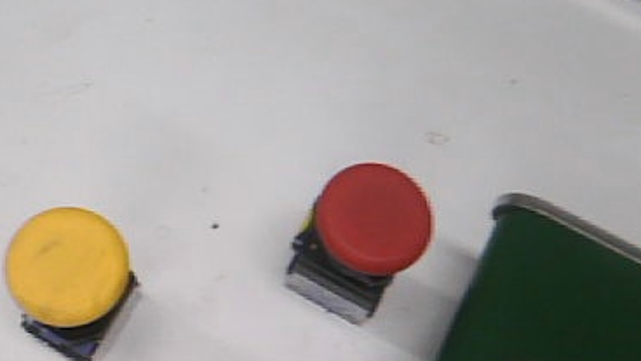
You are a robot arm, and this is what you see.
[request] For the quickest grab of the yellow button located at x=67, y=257, should the gripper parked at the right or left edge of the picture be used?
Options: left | right
[reply] left
[request] From the camera's view, which side of the yellow button located at x=67, y=257 should you push, right or left, to slide it toward the red button located at x=373, y=217?
Options: right | left
[reply] left
